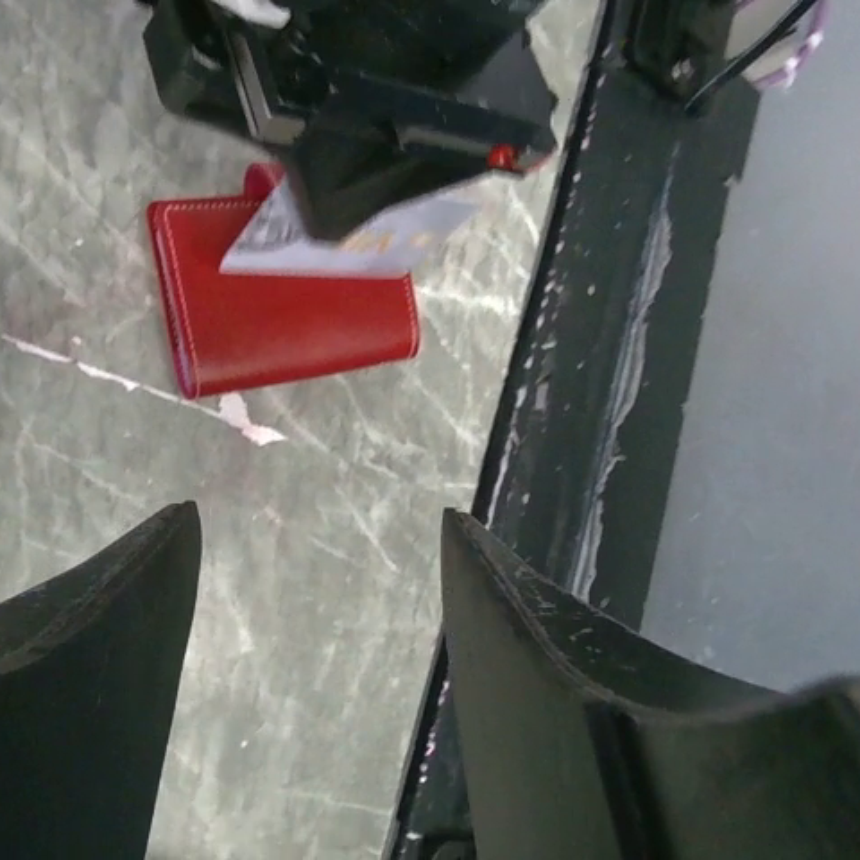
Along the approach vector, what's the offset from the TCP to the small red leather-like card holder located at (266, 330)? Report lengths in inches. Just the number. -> 6
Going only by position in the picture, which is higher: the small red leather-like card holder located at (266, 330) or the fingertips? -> the small red leather-like card holder located at (266, 330)
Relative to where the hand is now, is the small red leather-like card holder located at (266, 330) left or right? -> left
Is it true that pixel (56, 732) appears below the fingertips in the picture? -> yes
